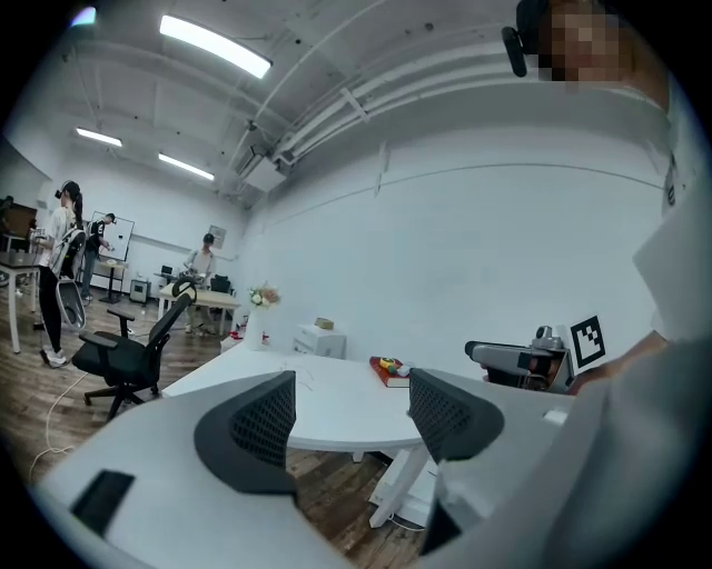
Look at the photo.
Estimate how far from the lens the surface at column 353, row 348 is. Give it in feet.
4.1
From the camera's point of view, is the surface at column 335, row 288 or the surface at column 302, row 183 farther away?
surface at column 302, row 183
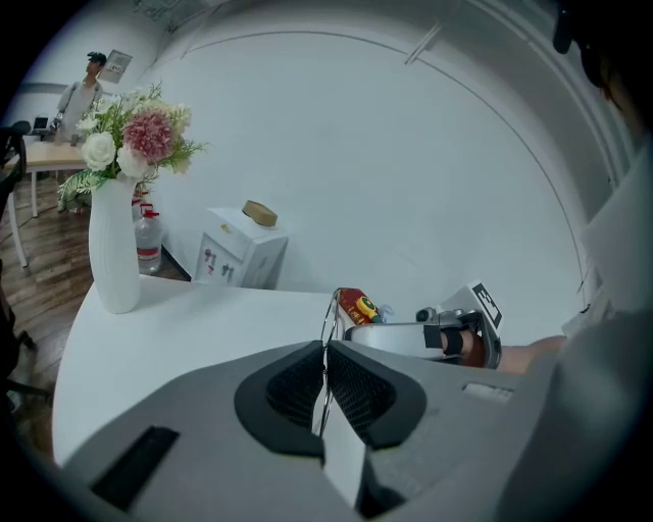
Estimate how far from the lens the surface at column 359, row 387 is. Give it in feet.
0.2
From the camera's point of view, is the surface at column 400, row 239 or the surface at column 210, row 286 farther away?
surface at column 400, row 239
